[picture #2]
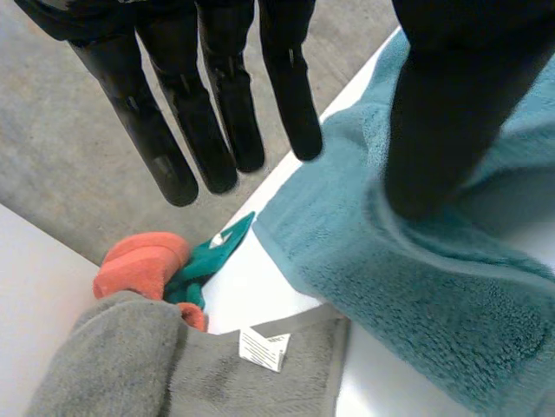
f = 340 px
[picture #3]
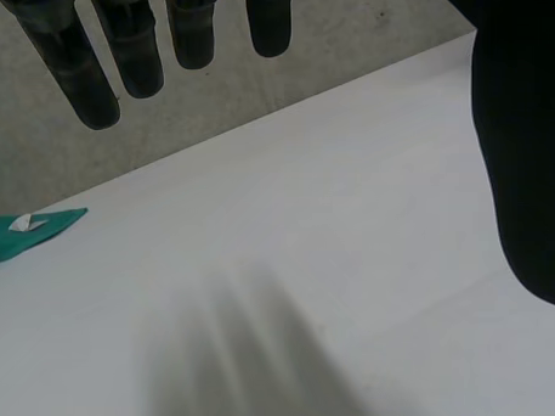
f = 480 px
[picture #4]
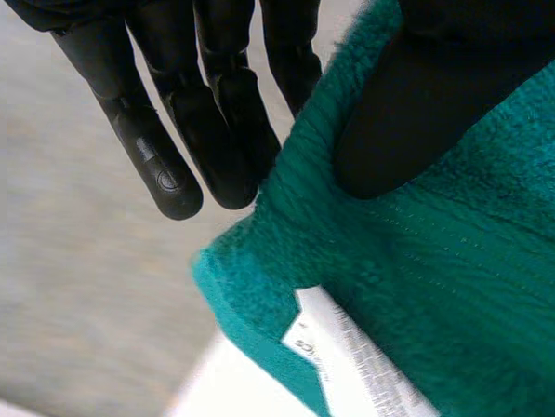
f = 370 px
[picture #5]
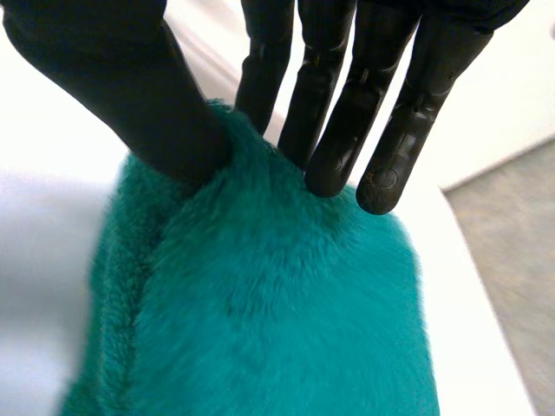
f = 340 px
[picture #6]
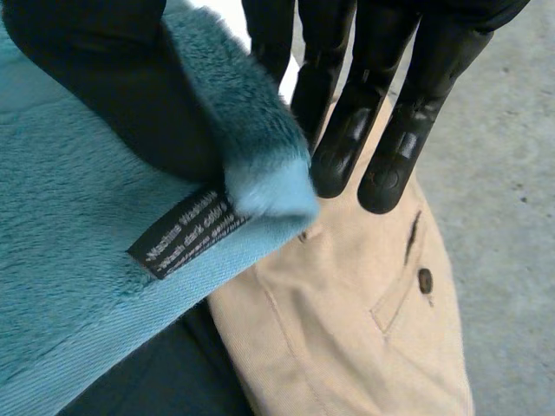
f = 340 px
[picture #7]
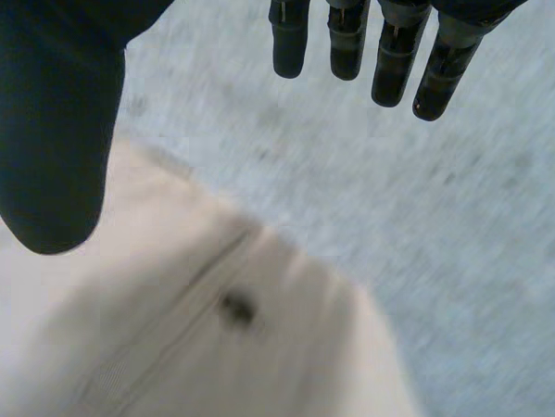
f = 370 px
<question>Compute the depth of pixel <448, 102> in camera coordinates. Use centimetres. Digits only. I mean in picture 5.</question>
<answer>67.7</answer>
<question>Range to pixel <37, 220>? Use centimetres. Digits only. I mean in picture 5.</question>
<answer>15.4</answer>
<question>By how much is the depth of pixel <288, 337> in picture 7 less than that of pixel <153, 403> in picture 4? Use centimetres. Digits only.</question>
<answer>41.5</answer>
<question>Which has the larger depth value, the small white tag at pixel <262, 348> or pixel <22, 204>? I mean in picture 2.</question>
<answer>pixel <22, 204></answer>
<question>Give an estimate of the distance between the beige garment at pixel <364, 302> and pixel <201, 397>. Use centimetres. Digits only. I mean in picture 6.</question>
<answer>8.4</answer>
